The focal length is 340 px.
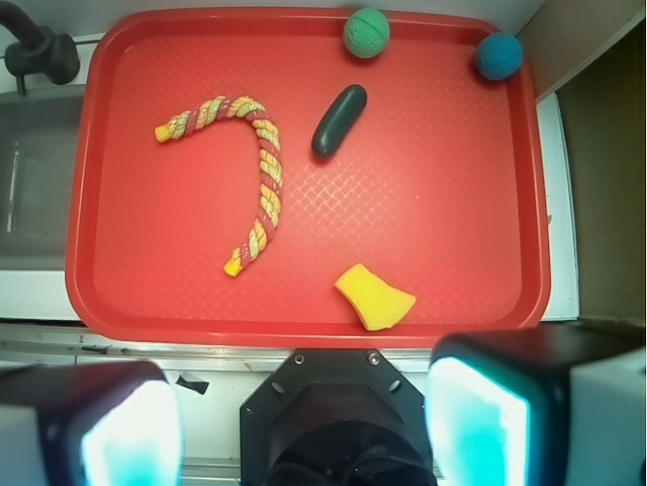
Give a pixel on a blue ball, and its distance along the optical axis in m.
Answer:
(497, 56), 0.281 m

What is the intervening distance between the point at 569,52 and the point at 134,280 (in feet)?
1.353

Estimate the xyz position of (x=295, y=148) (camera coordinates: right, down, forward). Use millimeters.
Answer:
(-10, -88, 293)

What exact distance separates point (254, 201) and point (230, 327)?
10.7 centimetres

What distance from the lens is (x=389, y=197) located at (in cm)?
29.1

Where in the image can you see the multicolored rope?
(271,170)

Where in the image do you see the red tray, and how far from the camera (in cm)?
(445, 263), 28.7 cm

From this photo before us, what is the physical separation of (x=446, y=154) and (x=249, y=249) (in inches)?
7.66

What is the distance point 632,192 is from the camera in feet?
0.790

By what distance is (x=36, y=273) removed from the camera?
28.5 centimetres

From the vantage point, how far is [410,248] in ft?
0.944

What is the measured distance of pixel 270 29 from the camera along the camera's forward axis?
301 millimetres

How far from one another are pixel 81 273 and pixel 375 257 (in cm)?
24.8

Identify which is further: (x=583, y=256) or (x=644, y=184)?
(x=583, y=256)

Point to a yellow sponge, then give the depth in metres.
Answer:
[374,296], 0.255 metres

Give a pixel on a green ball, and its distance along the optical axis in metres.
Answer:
(366,33), 0.279 metres

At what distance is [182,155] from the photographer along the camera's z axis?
0.291 meters

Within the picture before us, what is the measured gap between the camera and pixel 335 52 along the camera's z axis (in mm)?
304

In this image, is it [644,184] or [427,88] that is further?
[427,88]

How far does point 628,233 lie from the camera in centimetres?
24.7

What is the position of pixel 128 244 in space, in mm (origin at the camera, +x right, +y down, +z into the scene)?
(-154, -3, 283)
